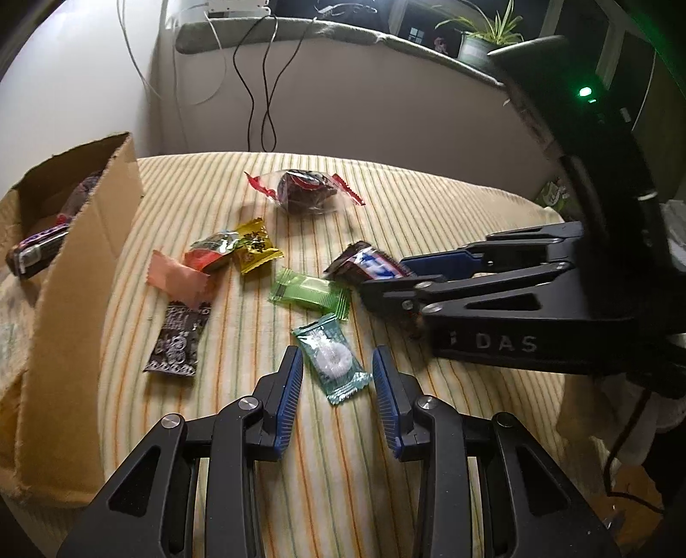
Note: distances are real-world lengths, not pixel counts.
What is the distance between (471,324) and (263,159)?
256mm

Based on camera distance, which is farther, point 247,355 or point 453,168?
point 453,168

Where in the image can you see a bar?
[36,251]

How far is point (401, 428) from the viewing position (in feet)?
0.219

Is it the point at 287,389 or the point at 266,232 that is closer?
the point at 287,389

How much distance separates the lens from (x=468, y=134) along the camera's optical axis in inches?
21.40

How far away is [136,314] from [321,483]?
13.6 cm

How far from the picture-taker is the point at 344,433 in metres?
0.110

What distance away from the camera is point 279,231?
18.5 cm

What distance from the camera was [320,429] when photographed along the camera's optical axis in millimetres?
109

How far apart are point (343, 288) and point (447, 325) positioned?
9.3cm

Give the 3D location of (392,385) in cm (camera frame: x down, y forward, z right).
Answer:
(3.4, 8.4, 1.9)

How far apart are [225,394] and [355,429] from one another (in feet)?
0.209

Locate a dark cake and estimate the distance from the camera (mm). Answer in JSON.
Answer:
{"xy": [307, 193], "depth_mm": 184}

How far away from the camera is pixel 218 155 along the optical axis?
0.790 ft

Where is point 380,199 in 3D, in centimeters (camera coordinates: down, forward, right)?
(-8.1, 23.7, 4.0)

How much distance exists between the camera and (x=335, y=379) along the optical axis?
125 mm

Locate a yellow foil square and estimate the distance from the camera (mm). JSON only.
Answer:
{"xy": [254, 244], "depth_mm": 160}

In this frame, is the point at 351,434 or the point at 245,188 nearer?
the point at 351,434

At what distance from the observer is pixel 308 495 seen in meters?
0.087

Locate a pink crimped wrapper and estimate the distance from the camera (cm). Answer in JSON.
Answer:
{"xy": [176, 277], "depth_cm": 13.2}

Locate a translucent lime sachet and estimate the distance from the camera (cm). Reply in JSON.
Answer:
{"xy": [309, 294], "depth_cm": 15.2}

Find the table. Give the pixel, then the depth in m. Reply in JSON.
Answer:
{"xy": [450, 223], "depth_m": 0.241}
